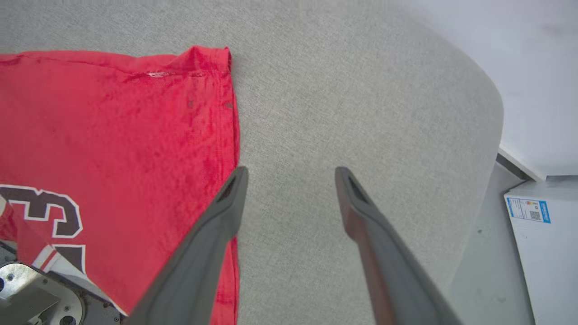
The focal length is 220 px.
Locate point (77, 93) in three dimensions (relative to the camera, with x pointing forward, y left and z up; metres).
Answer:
(0.212, 0.208, 0.065)

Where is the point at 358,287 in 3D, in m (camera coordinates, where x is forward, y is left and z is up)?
(0.259, -0.084, -0.151)

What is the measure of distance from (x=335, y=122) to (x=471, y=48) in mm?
428

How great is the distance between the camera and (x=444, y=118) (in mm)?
301

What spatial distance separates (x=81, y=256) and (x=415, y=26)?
48.8 cm

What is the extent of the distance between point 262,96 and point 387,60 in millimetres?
174

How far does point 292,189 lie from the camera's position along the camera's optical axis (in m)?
0.248

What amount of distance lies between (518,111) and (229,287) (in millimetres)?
739

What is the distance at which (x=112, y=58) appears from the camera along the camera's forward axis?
0.720 feet

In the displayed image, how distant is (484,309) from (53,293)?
108.6cm

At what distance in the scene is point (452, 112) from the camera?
12.04 inches

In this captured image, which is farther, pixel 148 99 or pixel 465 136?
pixel 465 136

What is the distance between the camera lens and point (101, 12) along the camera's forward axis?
0.733ft

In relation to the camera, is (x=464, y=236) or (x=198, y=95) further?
(x=464, y=236)

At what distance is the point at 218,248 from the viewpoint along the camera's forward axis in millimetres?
72

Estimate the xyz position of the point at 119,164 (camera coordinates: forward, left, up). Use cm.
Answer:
(21.5, 16.4, -0.5)

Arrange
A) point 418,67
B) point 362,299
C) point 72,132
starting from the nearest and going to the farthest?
point 72,132 → point 362,299 → point 418,67

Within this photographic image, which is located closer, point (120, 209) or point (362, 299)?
point (120, 209)

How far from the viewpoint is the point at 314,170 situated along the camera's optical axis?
0.832 feet

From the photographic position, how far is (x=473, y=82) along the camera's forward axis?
12.95 inches

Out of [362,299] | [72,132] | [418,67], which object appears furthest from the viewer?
[418,67]

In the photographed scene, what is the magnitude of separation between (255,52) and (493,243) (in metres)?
0.950

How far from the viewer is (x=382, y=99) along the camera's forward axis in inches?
10.99
